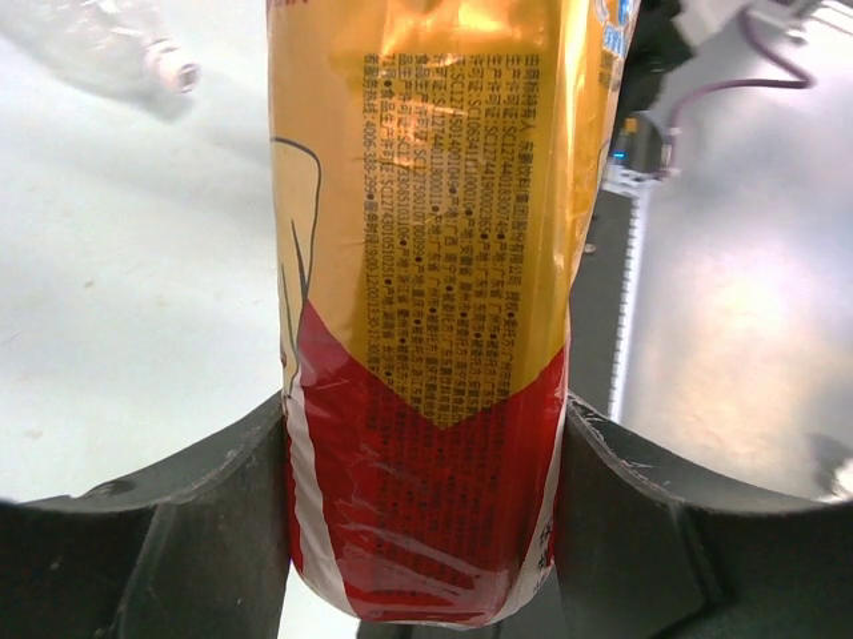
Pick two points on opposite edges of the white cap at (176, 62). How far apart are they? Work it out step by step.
Physical size ≈ 2.7 cm
Opposite edges: (159, 78), (186, 54)
Size in the image = √((186 − 159)² + (78 − 54)²) = 36 px
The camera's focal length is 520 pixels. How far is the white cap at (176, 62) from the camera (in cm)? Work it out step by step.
Depth = focal length × physical size / size in the image = 520 × 2.7 / 36 = 39.0 cm
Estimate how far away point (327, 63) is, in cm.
8.3
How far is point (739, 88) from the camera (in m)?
0.567
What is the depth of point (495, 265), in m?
0.089
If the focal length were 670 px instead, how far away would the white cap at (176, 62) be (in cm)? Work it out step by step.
Depth = focal length × physical size / size in the image = 670 × 2.7 / 36 = 50.3 cm
